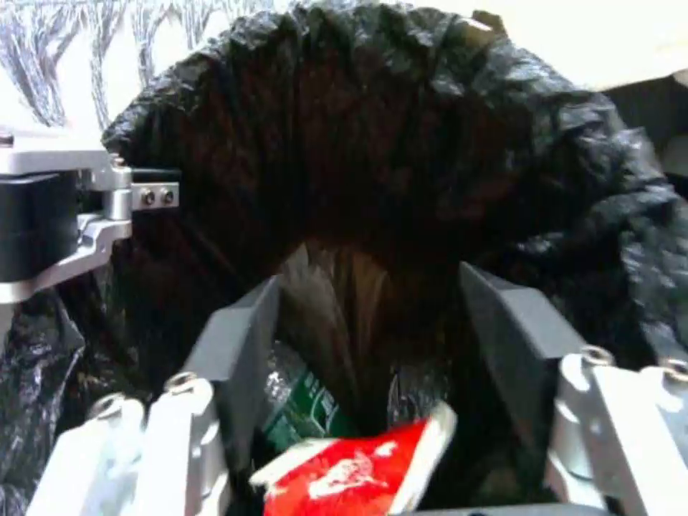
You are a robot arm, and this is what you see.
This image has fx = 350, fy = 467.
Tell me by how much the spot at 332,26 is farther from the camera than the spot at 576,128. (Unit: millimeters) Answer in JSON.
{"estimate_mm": 40}
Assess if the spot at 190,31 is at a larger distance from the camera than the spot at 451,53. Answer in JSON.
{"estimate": true}
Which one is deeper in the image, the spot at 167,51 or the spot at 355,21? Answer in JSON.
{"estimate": "spot at 167,51"}
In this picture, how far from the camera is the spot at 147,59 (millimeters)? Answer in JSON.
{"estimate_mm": 377}
